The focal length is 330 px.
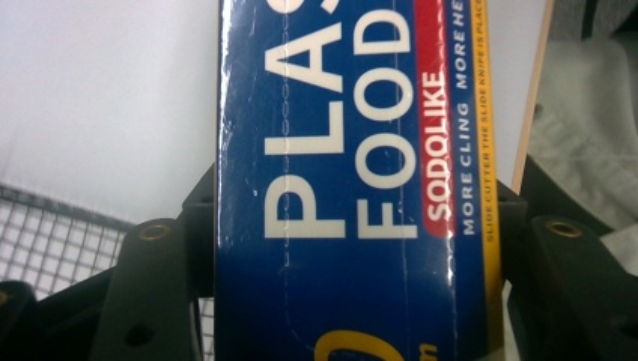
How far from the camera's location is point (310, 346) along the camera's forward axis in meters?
0.069

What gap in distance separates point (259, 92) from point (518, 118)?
247 mm

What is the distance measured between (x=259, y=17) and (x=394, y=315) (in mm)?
77

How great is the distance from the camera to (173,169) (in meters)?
0.259

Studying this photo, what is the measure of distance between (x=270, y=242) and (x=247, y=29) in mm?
53

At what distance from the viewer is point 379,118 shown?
7.4 centimetres

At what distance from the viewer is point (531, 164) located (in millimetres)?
280

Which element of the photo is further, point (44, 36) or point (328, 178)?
point (44, 36)

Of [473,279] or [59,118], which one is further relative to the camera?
[59,118]

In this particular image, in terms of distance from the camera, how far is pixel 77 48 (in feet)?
0.917

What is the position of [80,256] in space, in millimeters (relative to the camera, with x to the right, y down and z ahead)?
(-184, 59, 250)

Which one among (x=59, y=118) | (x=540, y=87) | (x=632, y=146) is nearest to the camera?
(x=632, y=146)

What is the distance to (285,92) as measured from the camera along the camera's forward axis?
7.8cm

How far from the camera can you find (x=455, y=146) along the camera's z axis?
71 mm

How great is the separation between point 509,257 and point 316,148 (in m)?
0.052

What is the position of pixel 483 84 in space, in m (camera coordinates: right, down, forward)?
(0.038, -0.022, 0.073)

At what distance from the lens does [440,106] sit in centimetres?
7.3
